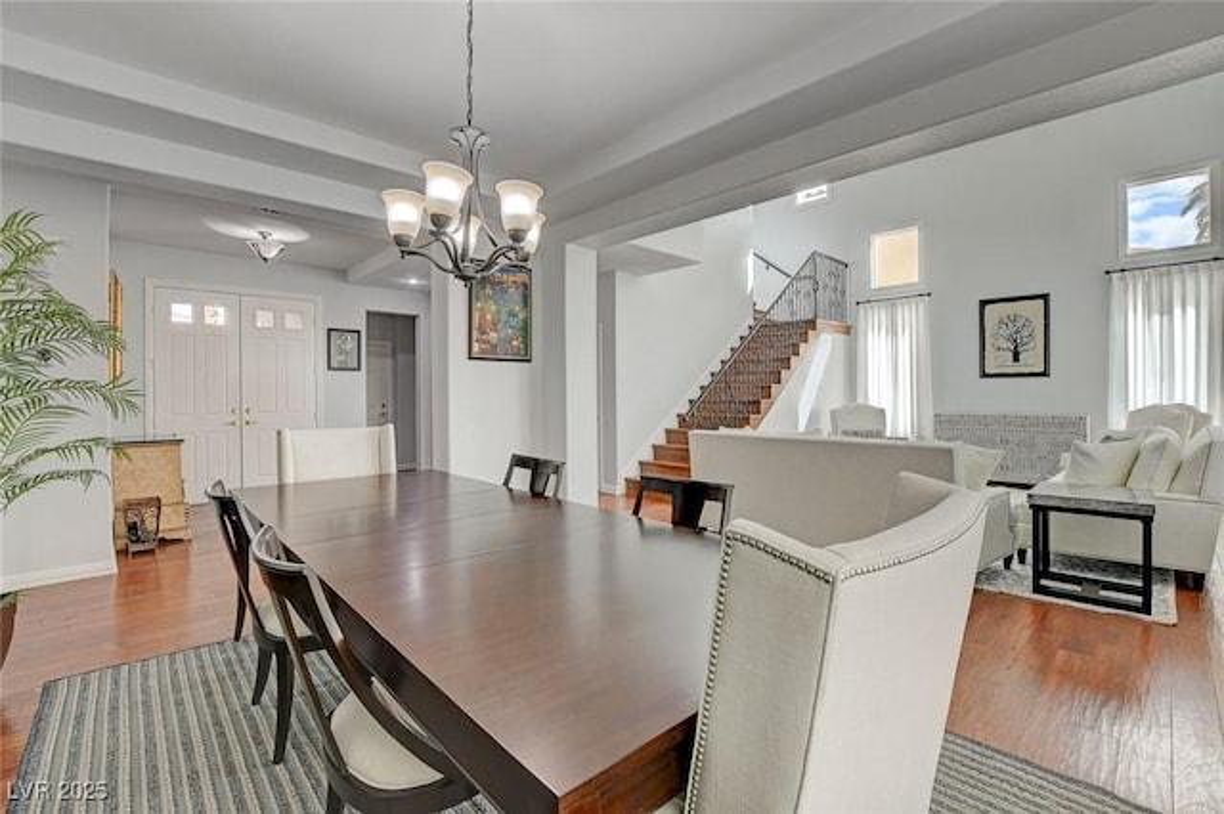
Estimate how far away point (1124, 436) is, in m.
4.420
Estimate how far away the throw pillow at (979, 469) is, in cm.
330.6
